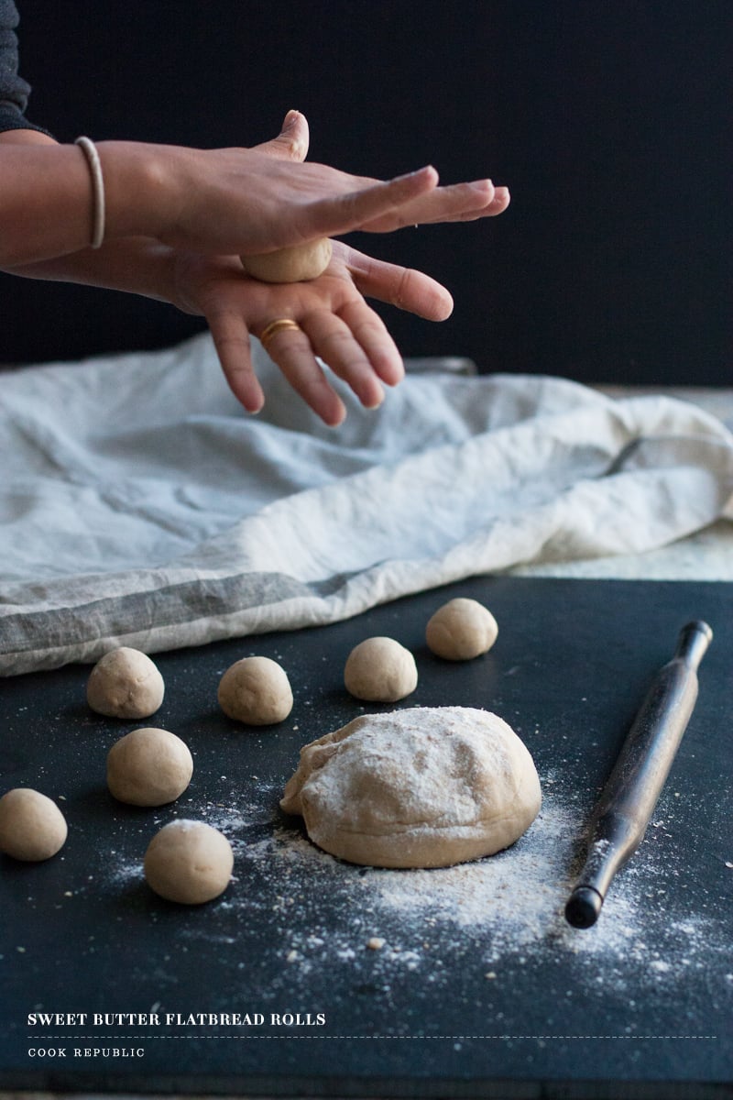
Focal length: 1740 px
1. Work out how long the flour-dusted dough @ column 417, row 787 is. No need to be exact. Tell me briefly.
Best guess, 12 cm.
